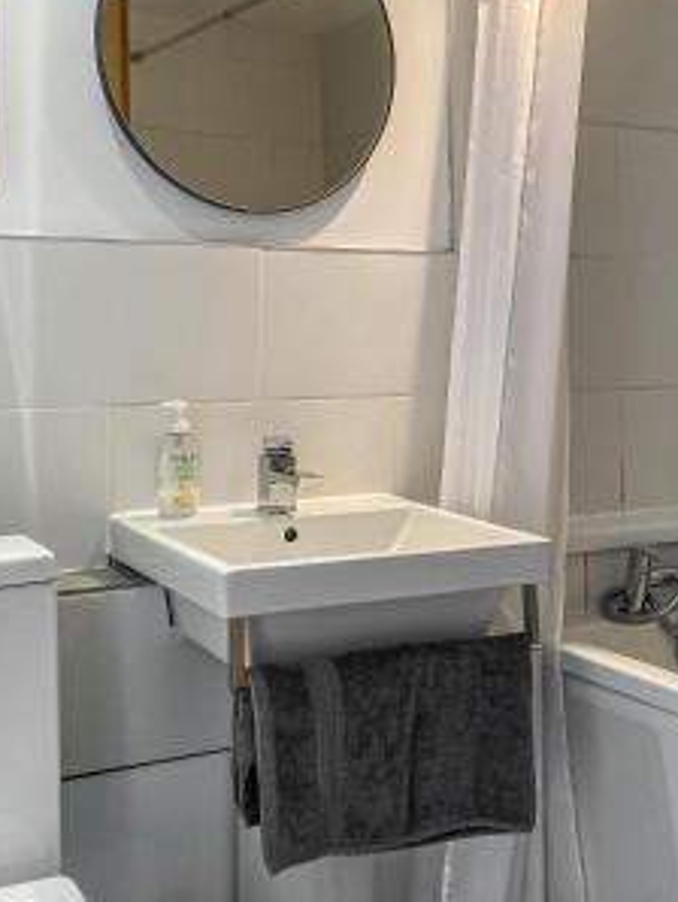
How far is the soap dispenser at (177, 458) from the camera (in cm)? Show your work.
Edge pixels: (177, 400), (177, 517)
Real span ≈ 19.5 cm
Span in the image = 517 − 400 = 117 px
Focal length ≈ 1220 px
Depth = focal length × real span ÷ span in the image = 1220 × 19.5 ÷ 117 = 203.3 cm
